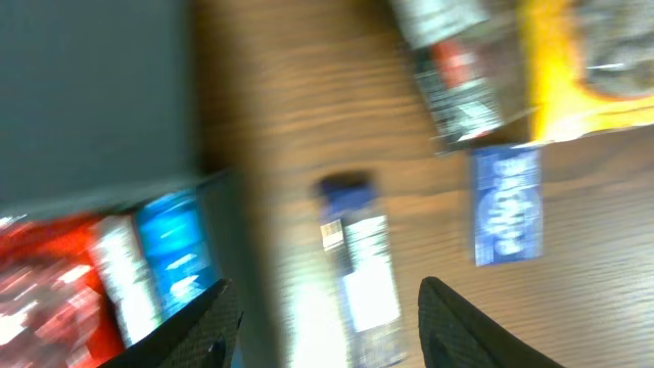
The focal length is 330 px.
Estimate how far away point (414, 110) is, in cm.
21.8
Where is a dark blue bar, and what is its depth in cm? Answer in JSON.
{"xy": [357, 267], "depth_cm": 20.9}
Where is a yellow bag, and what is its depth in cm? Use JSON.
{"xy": [582, 71], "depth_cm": 18.6}
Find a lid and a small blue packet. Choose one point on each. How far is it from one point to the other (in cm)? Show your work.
Lid: at (92, 92), depth ≈ 15.0 cm
Small blue packet: at (508, 204), depth ≈ 20.7 cm
Gap across the image ≈ 22.8 cm
Depth gap = 20.7 − 15.0 = 5.7 cm
Straight-line distance = √(gap across the image² + depth gap²) = √(22.8² + 5.7²) = 23.5 cm
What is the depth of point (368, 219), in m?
0.21
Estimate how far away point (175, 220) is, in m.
0.17
